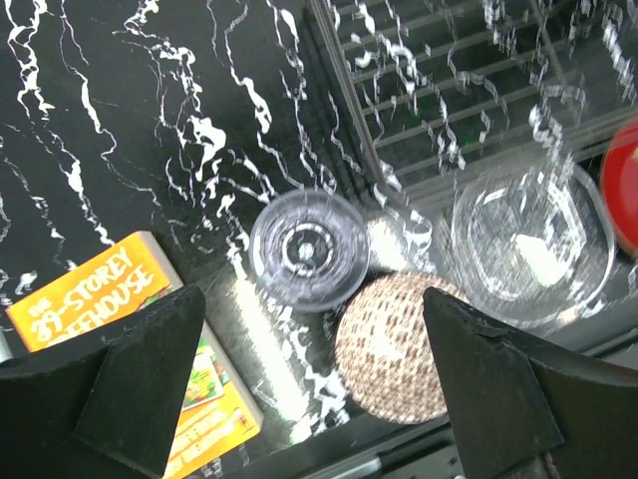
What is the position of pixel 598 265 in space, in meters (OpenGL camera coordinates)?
(0.267, -0.022, -0.369)

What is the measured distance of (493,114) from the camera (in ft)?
1.201

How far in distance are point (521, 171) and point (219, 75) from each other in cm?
29.6

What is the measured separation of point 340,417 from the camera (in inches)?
13.97

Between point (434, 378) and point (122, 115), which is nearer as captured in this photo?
point (434, 378)

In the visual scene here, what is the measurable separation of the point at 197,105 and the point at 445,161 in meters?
0.234

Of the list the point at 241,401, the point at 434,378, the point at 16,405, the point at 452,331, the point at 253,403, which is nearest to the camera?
the point at 16,405

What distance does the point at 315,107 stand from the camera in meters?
0.358

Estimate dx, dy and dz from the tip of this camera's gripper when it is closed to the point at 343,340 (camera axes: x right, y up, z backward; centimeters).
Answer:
(1.9, -5.4, -14.4)

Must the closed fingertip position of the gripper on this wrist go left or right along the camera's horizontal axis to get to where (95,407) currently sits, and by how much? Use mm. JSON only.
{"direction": "left", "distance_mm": 43}

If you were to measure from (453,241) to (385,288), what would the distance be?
4.24 inches

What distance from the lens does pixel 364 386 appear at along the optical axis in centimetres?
29.2

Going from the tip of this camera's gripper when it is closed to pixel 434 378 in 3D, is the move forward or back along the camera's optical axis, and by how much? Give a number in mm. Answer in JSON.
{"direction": "forward", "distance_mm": 138}

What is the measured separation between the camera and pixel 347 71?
1.180ft

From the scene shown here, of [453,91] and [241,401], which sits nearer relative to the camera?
[241,401]

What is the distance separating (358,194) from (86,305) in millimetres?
252

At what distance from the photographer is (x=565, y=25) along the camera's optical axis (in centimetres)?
37.1

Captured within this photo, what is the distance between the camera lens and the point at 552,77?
0.370 metres

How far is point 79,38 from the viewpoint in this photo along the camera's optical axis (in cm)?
34.8

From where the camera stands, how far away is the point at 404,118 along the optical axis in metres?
0.362

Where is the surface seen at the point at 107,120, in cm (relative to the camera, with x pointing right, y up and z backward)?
(-19.3, 11.1, -34.8)

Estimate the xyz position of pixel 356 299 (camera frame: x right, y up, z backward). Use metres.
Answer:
(0.027, -0.043, -0.297)

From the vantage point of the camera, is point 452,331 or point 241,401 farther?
point 241,401

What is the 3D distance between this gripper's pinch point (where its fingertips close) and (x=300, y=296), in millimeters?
205

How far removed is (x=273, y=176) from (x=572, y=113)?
293 millimetres

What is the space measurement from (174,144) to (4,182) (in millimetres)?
154

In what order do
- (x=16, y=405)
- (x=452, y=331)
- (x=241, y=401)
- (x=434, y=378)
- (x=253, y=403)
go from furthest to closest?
(x=253, y=403) → (x=241, y=401) → (x=434, y=378) → (x=452, y=331) → (x=16, y=405)
